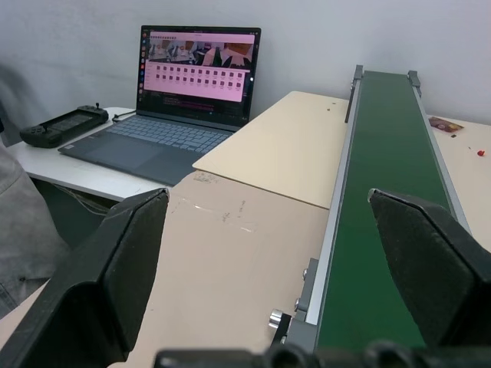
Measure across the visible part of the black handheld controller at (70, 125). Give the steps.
True size ≈ 19.6 cm
Edges: (27, 143), (106, 112)
Size in pixels = √((106 - 27)² + (143 - 112)²) = 85 px
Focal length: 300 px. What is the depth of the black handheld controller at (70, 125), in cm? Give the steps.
Depth = focal length × true size / size in pixels = 300 × 19.6 / 85 = 69.2 cm
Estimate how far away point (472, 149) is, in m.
0.466
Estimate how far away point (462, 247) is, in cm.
6.5
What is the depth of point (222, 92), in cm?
70.3
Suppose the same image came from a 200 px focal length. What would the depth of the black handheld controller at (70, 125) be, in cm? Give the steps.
Depth = focal length × true size / size in pixels = 200 × 19.6 / 85 = 46.1 cm
